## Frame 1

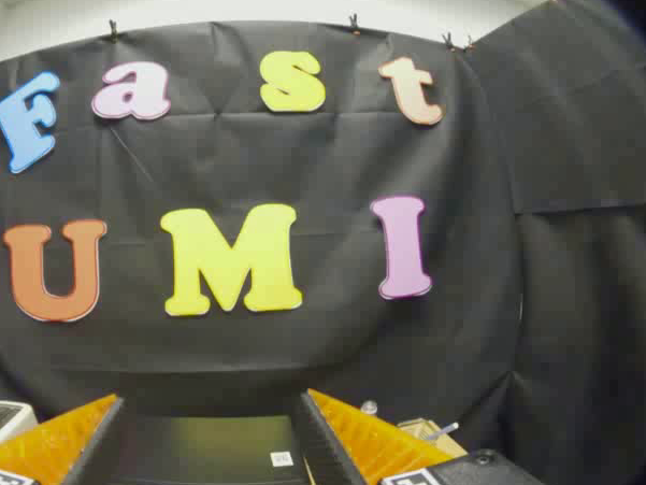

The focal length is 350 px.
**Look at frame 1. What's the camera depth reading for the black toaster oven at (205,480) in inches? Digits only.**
13.3

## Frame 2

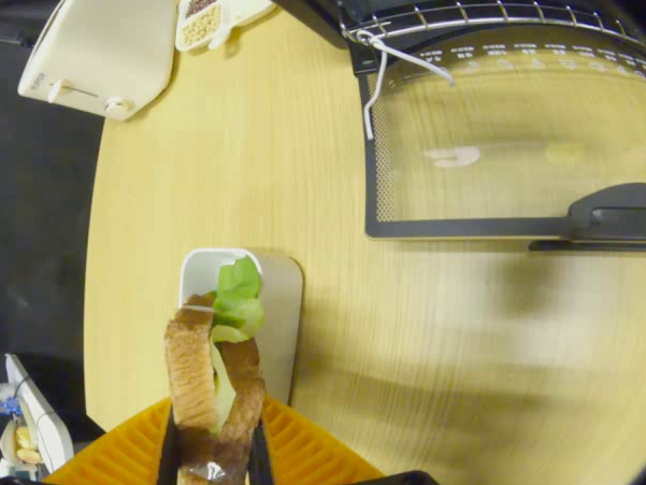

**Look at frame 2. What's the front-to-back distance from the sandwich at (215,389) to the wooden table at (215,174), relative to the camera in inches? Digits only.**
6.8

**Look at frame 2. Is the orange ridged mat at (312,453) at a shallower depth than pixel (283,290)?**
Yes.

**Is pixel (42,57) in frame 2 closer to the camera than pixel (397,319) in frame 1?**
Yes.

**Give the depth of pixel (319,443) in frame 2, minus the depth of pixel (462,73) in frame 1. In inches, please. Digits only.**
-38.3

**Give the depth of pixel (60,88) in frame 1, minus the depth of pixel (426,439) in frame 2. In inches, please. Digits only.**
21.7

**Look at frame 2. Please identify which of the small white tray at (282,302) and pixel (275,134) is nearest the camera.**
small white tray at (282,302)

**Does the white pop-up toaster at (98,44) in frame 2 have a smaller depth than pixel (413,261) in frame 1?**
Yes.

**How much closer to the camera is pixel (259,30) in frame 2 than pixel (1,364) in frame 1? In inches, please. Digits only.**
11.1

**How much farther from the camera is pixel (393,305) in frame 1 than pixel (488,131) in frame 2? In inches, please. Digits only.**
28.7

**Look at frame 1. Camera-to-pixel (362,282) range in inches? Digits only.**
34.9

